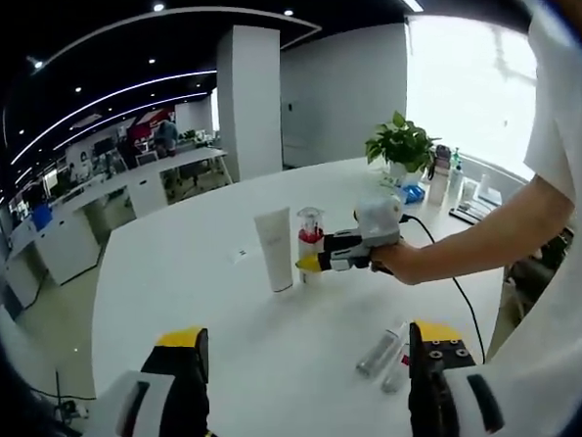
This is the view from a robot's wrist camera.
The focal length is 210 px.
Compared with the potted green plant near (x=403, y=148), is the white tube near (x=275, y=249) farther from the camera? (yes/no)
no
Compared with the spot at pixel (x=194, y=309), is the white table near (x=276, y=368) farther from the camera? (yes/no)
no
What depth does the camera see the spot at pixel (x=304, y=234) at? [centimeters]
approximately 35.6 centimeters
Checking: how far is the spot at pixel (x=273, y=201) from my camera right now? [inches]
approximately 31.9 inches
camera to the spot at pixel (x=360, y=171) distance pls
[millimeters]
approximately 1168 millimeters
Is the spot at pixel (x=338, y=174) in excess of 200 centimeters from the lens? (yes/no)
no
